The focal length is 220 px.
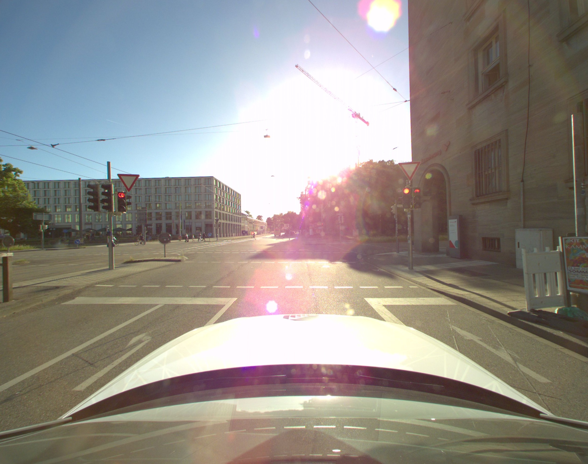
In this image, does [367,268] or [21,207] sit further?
[21,207]

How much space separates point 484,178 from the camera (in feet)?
29.2

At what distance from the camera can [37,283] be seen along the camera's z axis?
6715 mm

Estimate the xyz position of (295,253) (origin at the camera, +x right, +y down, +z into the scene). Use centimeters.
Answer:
(-20, 163, 1569)

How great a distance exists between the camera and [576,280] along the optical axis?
139 inches

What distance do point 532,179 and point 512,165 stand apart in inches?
34.9

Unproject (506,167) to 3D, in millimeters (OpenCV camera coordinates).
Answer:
(7469, -2238, 7872)

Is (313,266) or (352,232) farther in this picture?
(352,232)

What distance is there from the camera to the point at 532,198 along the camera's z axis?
278 inches

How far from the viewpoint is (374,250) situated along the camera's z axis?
17.7 metres

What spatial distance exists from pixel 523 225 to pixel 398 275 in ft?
14.2

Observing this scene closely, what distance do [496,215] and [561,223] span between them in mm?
2116

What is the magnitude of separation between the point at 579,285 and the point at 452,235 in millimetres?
7371

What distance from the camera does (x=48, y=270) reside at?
990 centimetres

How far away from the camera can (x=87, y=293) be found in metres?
5.67

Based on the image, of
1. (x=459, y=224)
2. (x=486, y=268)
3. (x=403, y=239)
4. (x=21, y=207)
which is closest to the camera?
(x=486, y=268)

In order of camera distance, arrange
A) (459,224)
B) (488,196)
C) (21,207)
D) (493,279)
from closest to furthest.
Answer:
1. (493,279)
2. (488,196)
3. (459,224)
4. (21,207)

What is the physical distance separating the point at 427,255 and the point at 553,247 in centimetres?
825

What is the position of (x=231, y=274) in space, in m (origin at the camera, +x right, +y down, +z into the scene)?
(-2.41, 1.58, 7.97)

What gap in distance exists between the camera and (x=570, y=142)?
11.8ft

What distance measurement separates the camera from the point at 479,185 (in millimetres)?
9167

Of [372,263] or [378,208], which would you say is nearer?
[372,263]

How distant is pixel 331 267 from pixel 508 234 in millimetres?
6486
